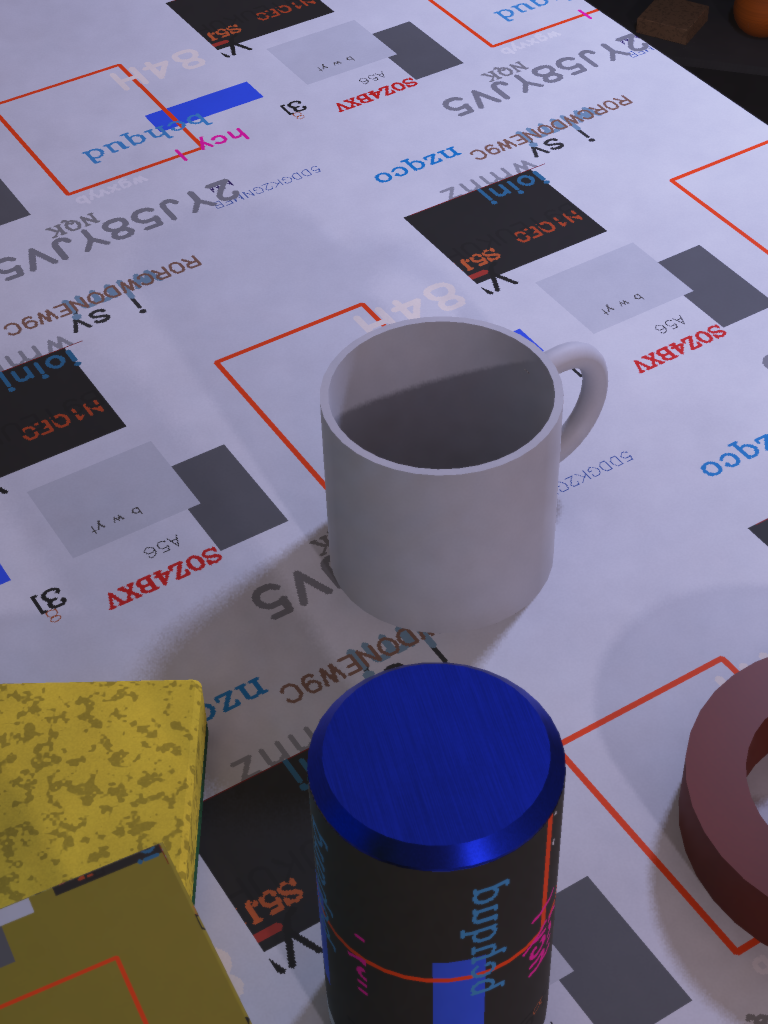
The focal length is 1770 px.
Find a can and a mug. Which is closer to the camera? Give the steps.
Can: at (436, 847), depth ≈ 42.8 cm
Mug: at (448, 418), depth ≈ 67.6 cm
Depths: 42.8 < 67.6
Closer: can
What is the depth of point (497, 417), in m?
0.668
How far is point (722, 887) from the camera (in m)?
0.548
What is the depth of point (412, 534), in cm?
60.7
